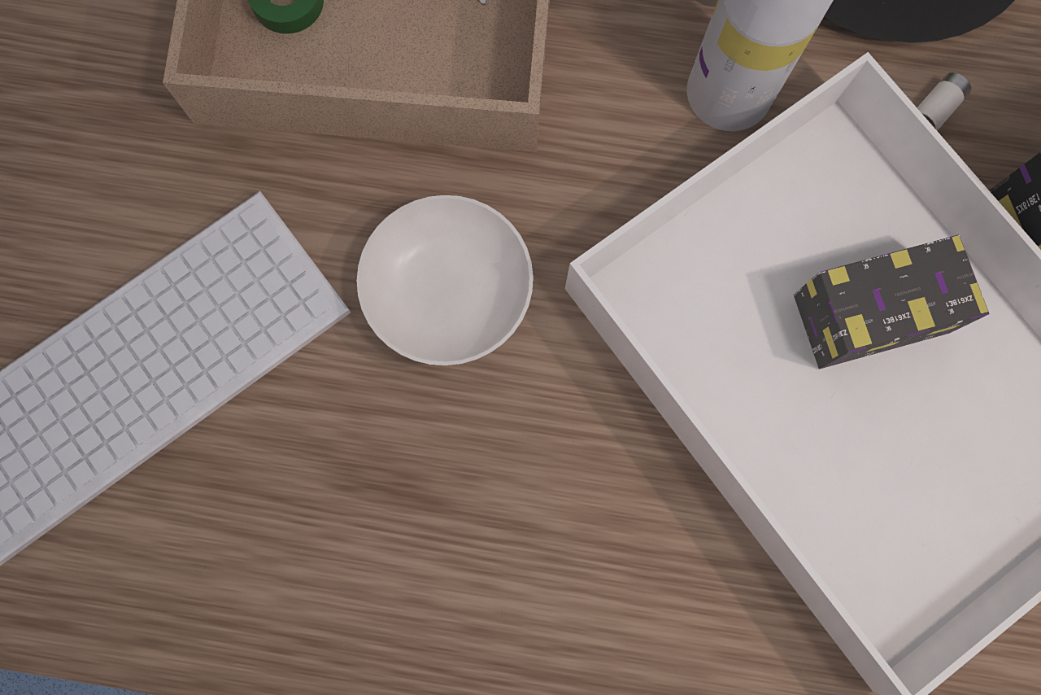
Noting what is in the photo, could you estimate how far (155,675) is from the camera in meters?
0.741

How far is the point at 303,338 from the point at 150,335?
0.410 feet

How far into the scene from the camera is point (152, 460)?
774mm

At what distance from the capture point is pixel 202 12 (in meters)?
0.808

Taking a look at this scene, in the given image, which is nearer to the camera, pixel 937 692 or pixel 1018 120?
pixel 937 692

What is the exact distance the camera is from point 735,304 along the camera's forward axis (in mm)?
801

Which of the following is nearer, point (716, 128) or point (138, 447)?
point (138, 447)

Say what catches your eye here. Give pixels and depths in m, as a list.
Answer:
- keyboard (152,364): 0.773 m
- box (890,301): 0.730 m

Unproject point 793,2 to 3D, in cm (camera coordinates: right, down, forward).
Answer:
(18.4, -23.3, 64.4)

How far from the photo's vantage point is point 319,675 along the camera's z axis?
742 millimetres

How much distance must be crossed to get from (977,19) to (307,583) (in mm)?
745

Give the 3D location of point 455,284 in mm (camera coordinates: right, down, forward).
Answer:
(-55, -53, 802)

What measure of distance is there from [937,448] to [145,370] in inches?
25.45

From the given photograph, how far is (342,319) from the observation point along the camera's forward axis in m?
0.799

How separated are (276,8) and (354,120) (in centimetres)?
13.3

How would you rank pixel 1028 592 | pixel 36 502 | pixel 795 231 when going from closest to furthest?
1. pixel 1028 592
2. pixel 36 502
3. pixel 795 231

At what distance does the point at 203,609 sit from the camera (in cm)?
75.1

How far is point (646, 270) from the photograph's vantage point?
2.646ft
